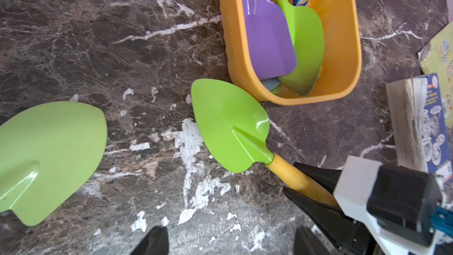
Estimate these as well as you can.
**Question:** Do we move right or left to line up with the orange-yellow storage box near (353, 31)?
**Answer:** Right

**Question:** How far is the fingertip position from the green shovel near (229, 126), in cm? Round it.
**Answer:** 12 cm

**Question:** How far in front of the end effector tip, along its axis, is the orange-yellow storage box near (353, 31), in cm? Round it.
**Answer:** 22 cm

